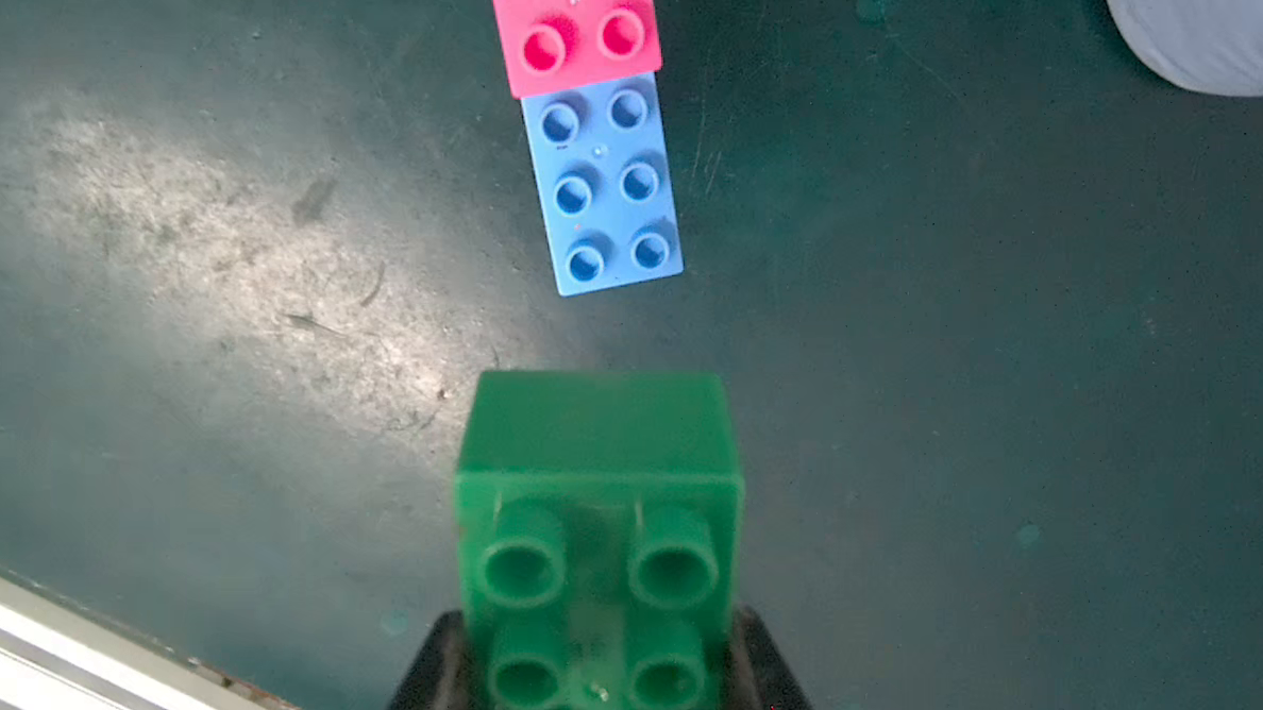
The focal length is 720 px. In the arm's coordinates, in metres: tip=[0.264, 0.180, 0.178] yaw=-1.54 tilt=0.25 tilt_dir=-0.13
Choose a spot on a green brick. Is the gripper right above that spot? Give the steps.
Green brick: pixel (600, 489)
Where the gripper would land: (572, 661)
Error right in the image ≈ 0.003 m
Error up in the image ≈ 0.029 m
Image right, in the arm's axes = (cos(yaw), sin(yaw)) = (cos(-1.54), sin(-1.54)) = (0.031, -1.000)
Image up, in the arm's axes = (-sin(yaw), cos(yaw)) = (1.000, 0.031)
Move = error right · image right + error up · image up = 0.003 · (0.031, -1.000) + 0.029 · (1.000, 0.031) = (0.029, -0.002) m
New position = tip + move = (0.264, 0.180) + (0.029, -0.002) = (0.293, 0.178) m
Length of the move = √(0.029² + (-0.002)²) = 0.029 m
Lined up (within 0.02 m)? 0.029 ≥ 0.02, so no
